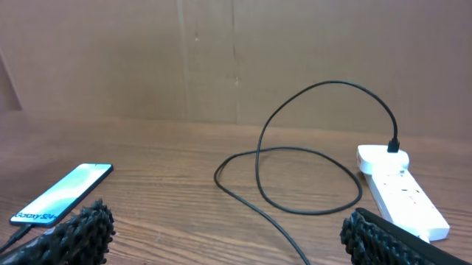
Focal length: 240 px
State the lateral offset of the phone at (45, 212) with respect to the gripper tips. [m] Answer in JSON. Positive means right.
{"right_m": -0.29}
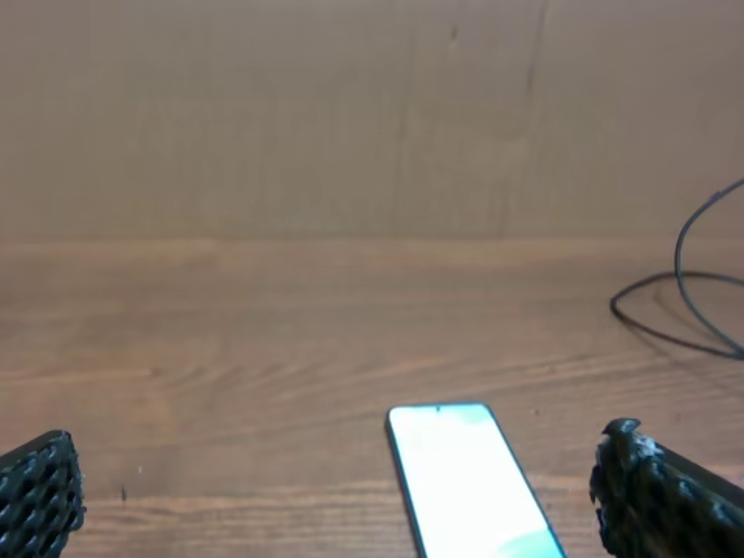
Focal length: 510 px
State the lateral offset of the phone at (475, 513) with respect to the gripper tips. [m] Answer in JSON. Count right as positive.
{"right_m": 0.09}
